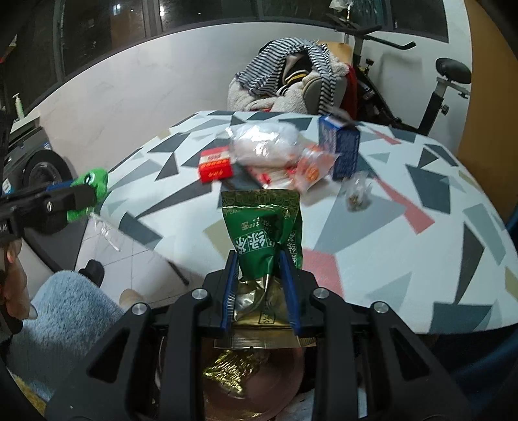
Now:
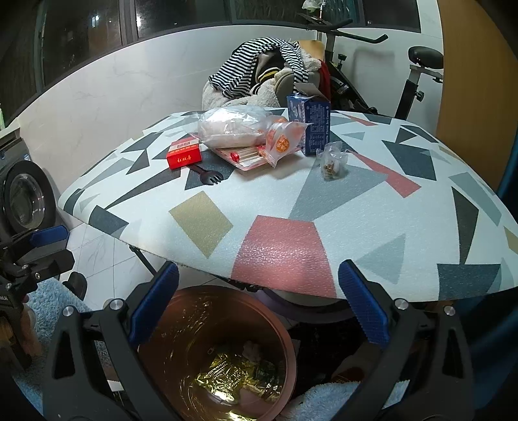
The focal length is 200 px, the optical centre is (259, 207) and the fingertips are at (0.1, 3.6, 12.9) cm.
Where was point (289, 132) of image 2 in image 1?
[319, 161]
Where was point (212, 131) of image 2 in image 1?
[245, 151]
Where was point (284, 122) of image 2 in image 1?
[315, 151]
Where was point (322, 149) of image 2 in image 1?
[348, 177]
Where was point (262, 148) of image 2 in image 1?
[292, 173]
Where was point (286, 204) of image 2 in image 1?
[312, 234]
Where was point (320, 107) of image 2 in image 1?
[350, 135]
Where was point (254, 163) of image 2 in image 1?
[284, 187]
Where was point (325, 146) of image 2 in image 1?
[352, 175]
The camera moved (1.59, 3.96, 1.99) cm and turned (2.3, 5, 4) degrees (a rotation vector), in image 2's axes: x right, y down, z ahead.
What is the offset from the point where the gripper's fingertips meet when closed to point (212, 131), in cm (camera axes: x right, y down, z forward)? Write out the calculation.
Same point in image 1: (245, 151)
Lens distortion: too large to triangulate
Depth ≈ 26.7 cm
Right of the camera ≈ -6.7 cm
Down from the camera ≈ -10.9 cm
Offset = (right, down, depth) − fingertips = (-6.7, -10.9, 26.7) − (0.1, 3.6, 12.9) = (-6.8, -14.5, 13.8) cm
Between the fingers? no
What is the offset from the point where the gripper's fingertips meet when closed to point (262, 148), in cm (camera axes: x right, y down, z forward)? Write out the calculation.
Same point in image 1: (292, 173)
Lens distortion: small
Corrected for the turn = (292, 173) rotated by (-2.3, -5, -4) degrees = (272, 180)
Shift in y = 180 − 148 = 32 px
Pixels from centre = 180 − 207 = -27 px
Depth = (focal length × move down − pixels from centre × move ahead) ÷ shift = (200 × 3.96 − (-27) × 1.99) ÷ 32 = (792 − (-53.73)) ÷ 32 = 845.73 ÷ 32 = 26.4 cm
Right of the camera ≈ 0.4 cm
Down from the camera ≈ -8.0 cm
Offset = (right, down, depth) − fingertips = (0.4, -8.0, 26.4) − (0.1, 3.6, 12.9) = (0.3, -11.6, 13.5) cm
Between the fingers? no
